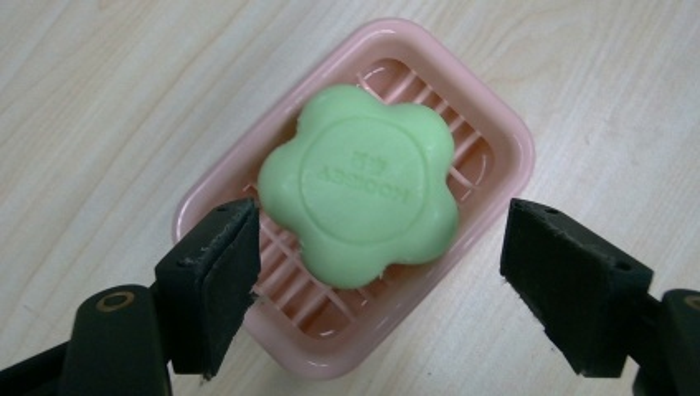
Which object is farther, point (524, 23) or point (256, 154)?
point (524, 23)

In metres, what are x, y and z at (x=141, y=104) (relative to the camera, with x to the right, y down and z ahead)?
(-0.096, -0.043, 0.163)

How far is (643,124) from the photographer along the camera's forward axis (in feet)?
0.544

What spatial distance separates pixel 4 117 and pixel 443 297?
0.700 feet

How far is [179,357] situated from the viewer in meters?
0.069

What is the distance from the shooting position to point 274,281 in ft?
0.459

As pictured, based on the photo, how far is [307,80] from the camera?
13.4cm

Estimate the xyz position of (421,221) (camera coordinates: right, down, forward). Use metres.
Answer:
(0.021, 0.007, 0.107)

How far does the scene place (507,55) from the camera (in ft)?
0.552

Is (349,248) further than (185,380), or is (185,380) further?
(185,380)

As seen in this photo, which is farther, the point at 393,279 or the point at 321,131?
the point at 393,279

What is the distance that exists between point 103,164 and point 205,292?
13.0 centimetres

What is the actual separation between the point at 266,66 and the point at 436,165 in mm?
100

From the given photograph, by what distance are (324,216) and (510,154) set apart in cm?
7.6

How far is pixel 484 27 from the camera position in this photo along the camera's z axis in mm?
169

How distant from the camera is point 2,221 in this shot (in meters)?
0.157

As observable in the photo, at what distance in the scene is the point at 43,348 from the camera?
0.152 m

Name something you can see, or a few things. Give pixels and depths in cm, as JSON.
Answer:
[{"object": "green flower-shaped soap", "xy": [359, 187], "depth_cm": 10.8}]
